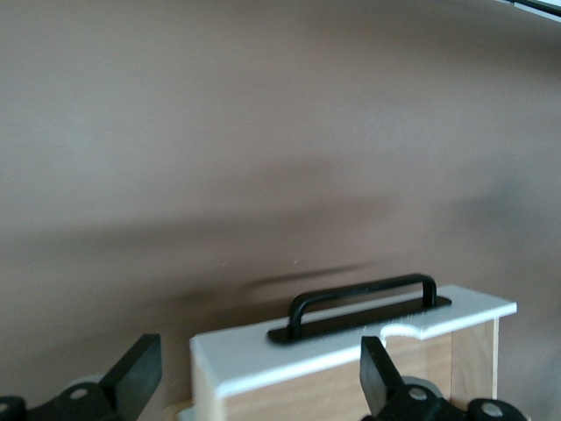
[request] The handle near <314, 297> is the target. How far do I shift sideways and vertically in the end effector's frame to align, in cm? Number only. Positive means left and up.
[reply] -3.9, -2.9
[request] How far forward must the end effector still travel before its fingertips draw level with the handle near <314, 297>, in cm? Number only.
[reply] 15.1
